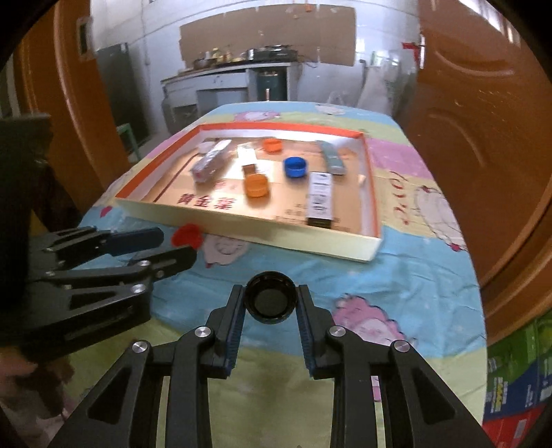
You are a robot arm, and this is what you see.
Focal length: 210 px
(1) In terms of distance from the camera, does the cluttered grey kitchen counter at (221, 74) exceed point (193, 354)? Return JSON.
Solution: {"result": true}
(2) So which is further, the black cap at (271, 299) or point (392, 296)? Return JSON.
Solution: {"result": "point (392, 296)"}
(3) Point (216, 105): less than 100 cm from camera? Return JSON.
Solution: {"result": false}
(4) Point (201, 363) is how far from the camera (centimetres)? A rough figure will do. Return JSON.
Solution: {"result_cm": 7}
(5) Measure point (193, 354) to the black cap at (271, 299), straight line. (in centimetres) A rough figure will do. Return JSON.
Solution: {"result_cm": 6}
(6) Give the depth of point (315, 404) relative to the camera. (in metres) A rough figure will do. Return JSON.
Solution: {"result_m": 0.10}
